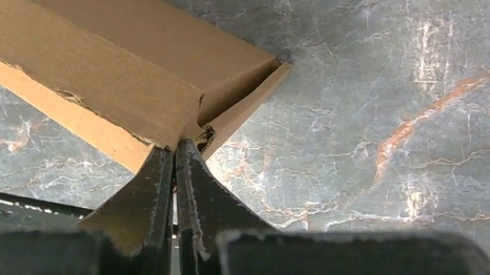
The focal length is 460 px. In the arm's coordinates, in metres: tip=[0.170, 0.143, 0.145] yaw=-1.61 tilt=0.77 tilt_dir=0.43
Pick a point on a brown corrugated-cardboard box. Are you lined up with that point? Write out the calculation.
Brown corrugated-cardboard box: pixel (137, 75)
Spot straight below the gripper: (203, 127)
Error right in the picture ≈ -0.020 m
Error up in the picture ≈ 0.020 m
Picture right, in the arm's axes = (cos(yaw), sin(yaw)) = (cos(-1.61), sin(-1.61)) = (-0.039, -0.999)
Picture up, in the arm's axes = (-sin(yaw), cos(yaw)) = (0.999, -0.039)
Move = error right * picture right + error up * picture up = -0.020 * (-0.039, -0.999) + 0.020 * (0.999, -0.039) = (0.021, 0.019) m
Goal = tip + move = (0.170, 0.143) + (0.021, 0.019) = (0.191, 0.162) m
Length of the move = sqrt(0.021^2 + 0.019^2) = 0.028 m
Lined up (within 0.02 m)? 0.028 >= 0.02, so no
